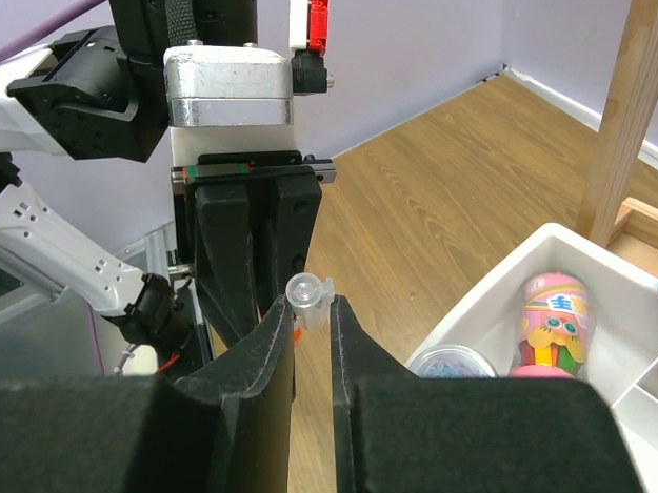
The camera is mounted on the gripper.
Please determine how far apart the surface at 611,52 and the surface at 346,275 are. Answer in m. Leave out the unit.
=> 0.528
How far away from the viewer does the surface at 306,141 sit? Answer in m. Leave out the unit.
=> 0.848
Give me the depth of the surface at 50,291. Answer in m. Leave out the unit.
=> 0.819
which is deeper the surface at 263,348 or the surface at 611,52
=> surface at 611,52
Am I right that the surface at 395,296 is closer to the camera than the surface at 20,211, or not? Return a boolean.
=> False
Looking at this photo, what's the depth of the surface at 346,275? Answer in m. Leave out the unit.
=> 0.645
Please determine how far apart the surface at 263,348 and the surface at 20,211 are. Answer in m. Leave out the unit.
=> 0.461
